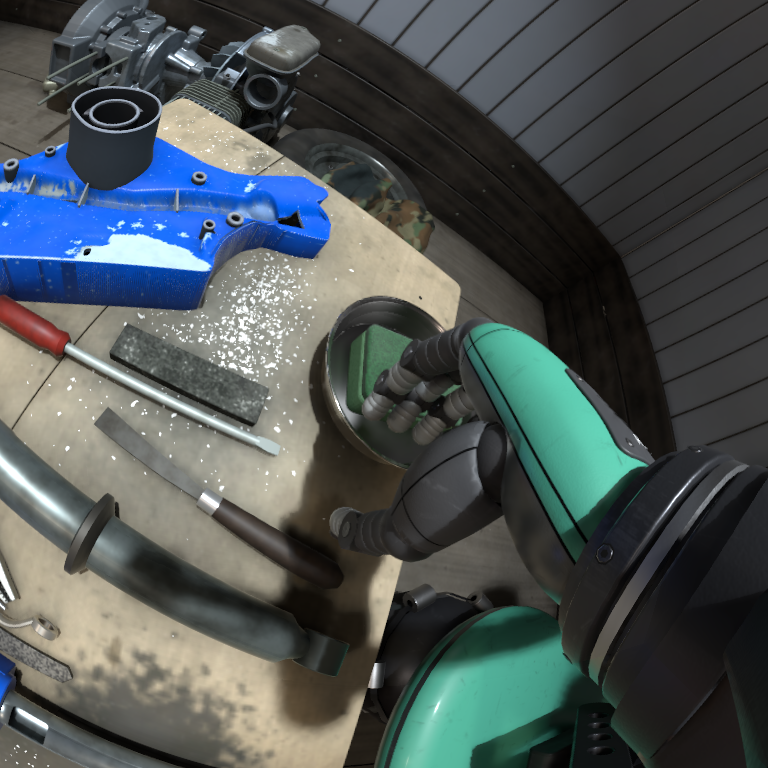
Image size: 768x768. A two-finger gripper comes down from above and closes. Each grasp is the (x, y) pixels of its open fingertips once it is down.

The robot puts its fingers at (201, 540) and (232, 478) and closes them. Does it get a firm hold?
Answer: Yes

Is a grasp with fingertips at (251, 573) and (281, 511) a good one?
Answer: Yes

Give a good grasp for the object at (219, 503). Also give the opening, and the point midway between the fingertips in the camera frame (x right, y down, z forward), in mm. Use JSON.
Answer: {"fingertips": [[206, 535], [235, 487]], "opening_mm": 37, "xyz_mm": [-103, 80, 218]}

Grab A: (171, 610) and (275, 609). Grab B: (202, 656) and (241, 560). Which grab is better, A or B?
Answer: B

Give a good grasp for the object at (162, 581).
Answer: [[194, 644], [228, 564]]

